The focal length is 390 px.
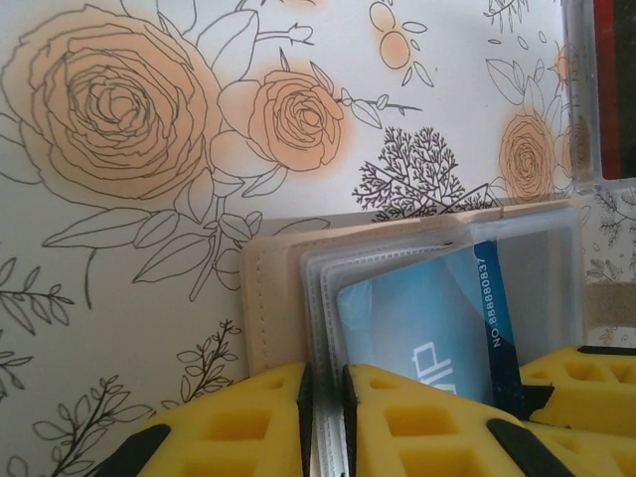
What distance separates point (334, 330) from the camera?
94mm

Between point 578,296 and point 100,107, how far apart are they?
0.605ft

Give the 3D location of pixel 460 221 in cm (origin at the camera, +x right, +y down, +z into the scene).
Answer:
(4.5, -0.6, 12.5)

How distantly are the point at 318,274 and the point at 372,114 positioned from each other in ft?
0.172

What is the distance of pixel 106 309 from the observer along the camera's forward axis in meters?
0.079

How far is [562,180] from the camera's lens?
0.172m

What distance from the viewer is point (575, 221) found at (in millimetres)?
161

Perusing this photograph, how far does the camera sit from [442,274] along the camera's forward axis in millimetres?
109

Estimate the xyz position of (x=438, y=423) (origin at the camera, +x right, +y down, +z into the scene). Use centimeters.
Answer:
(2.1, 3.3, 6.8)

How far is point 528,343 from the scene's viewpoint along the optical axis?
147 millimetres

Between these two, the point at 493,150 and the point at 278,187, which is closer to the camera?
the point at 278,187

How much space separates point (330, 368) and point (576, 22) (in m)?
0.188

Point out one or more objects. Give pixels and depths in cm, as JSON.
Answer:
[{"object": "tan card holder", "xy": [266, 299], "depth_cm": 9.3}, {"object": "red cards", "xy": [616, 79], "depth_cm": 16.5}]

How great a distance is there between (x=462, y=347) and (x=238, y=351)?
64 millimetres

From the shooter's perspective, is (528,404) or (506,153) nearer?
(528,404)

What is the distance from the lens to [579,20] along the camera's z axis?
17.1 centimetres

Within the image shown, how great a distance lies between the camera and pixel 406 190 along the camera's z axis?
0.122 metres

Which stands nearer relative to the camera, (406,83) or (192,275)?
(192,275)
